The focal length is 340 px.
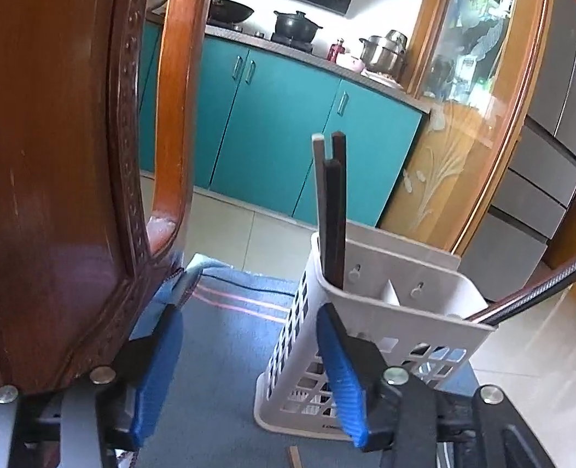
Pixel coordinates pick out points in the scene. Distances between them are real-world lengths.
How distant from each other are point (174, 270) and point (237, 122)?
1229mm

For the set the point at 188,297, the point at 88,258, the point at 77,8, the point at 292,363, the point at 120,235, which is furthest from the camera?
the point at 188,297

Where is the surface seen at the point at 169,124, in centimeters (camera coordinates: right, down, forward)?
(-9.8, -9.3, 26.0)

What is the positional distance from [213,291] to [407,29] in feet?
6.558

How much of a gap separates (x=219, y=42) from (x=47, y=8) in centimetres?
141.0

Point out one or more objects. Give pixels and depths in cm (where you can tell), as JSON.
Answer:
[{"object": "fridge", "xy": [561, 105]}, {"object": "dark-handled utensil", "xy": [545, 283]}, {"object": "white slotted utensil holder", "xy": [375, 329], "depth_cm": 19.2}]

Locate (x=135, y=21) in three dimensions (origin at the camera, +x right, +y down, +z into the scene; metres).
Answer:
(-0.077, -0.114, 0.139)

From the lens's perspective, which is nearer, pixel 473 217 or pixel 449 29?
pixel 473 217

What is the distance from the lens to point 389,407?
2.83 inches

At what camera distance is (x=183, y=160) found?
11.01 inches

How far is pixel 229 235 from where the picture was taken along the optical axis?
137.3 centimetres

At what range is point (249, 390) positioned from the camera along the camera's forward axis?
277 millimetres

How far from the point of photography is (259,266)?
126.0 centimetres

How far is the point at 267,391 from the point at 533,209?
1.825 meters

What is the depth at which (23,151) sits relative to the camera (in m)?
0.089

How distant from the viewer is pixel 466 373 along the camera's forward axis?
0.366 metres

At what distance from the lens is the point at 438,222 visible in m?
1.166

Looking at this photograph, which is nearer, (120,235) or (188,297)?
(120,235)
